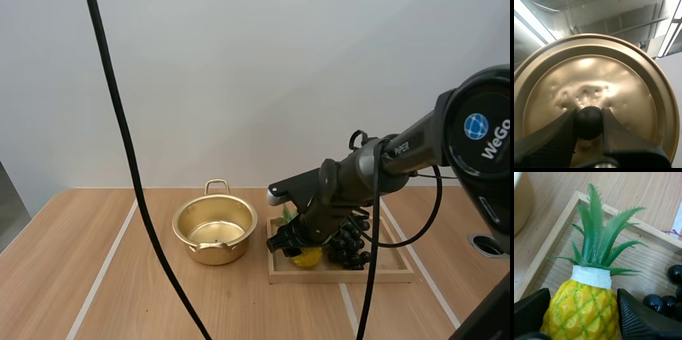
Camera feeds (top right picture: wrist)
What distance is the spot at (517, 5) from the camera at? (in cm) Reply in plain English.
Answer: 115 centimeters, roughly.
Camera distance of the spot at (646, 50)? (in cm) Reply in plain English.
Answer: 271 centimeters from the camera.
Check whether the spot at (580, 15) lies at a greater depth than the spot at (673, 36). Reply YES or NO.
Answer: NO.
